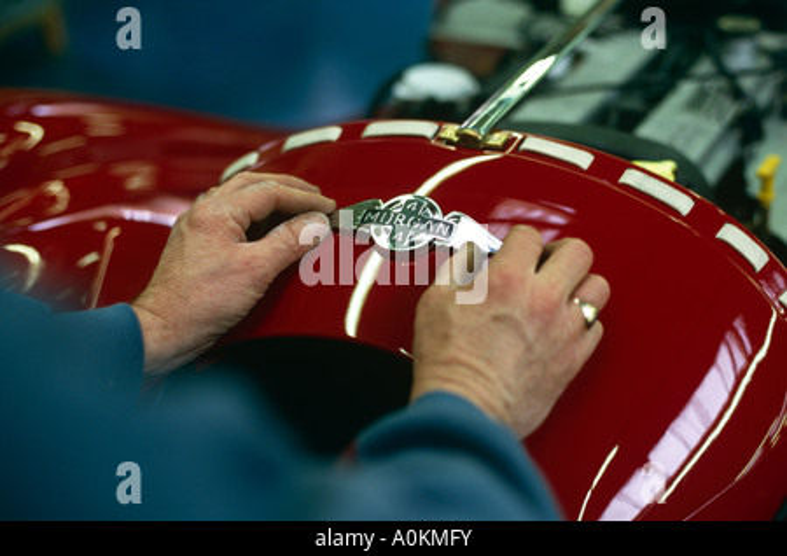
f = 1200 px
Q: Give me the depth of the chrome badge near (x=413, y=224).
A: Depth: 86.5 cm.
